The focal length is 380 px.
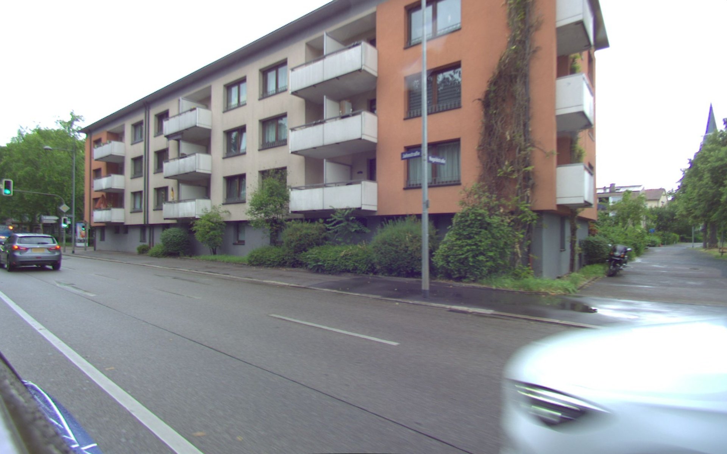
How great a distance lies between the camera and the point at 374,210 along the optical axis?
615 inches

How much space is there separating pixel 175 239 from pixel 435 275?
18.3m

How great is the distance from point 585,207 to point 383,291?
7814mm

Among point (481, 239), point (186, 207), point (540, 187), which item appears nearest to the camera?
point (481, 239)

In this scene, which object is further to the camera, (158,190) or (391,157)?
(158,190)

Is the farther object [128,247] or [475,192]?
[128,247]

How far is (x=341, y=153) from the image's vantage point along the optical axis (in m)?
18.0

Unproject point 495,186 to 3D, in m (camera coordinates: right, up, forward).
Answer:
(4.55, 1.26, 12.53)

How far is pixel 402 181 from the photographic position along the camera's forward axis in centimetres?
1503

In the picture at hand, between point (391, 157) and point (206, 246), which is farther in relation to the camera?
point (206, 246)

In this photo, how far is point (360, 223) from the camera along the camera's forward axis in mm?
15620

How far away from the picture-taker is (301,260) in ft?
53.3

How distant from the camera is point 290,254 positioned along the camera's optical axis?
16628 millimetres

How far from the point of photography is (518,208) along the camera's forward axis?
12.2 metres

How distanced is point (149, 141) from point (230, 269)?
1830 cm

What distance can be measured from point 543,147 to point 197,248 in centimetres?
2185

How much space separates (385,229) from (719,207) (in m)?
31.0

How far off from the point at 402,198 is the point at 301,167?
6.07 meters

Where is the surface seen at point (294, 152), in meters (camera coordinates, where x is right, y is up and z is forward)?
(-2.99, 3.34, 17.74)

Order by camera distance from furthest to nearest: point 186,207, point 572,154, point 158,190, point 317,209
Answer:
1. point 158,190
2. point 186,207
3. point 317,209
4. point 572,154

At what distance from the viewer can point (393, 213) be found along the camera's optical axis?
15.2m

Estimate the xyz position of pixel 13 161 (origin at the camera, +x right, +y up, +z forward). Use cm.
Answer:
(-5062, 921, 5548)

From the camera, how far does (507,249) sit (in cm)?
1154
